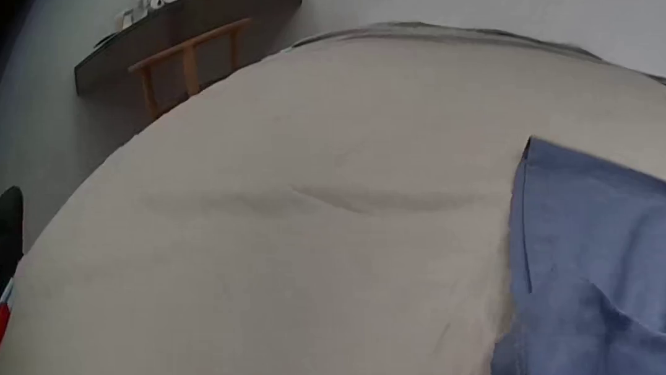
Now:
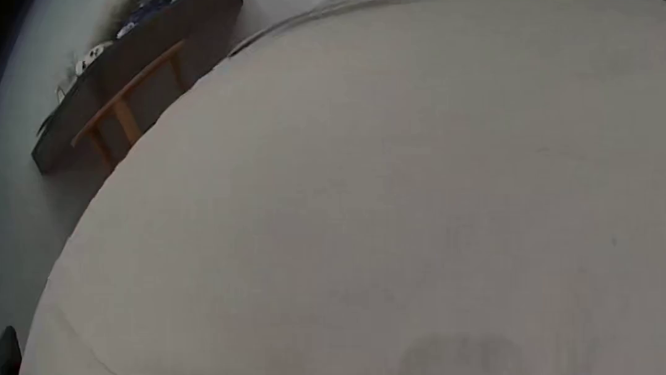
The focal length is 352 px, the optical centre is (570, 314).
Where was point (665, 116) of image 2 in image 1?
[631, 146]
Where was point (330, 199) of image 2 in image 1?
[444, 143]
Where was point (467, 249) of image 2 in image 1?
[528, 175]
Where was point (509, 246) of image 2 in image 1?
[548, 178]
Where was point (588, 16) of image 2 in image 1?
[586, 82]
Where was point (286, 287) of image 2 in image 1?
[424, 170]
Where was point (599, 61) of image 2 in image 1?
[593, 112]
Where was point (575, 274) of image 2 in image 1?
[581, 193]
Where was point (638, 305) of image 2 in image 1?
[611, 209]
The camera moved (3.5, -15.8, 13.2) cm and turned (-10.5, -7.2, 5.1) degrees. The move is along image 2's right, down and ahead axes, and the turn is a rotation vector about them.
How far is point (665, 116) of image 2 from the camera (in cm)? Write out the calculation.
In image 1: (631, 146)
Lens distortion: too large to triangulate
Depth ≈ 26.5 cm
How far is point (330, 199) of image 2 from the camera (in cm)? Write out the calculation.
In image 1: (444, 143)
Lens distortion: too large to triangulate
Depth ≈ 17.4 cm
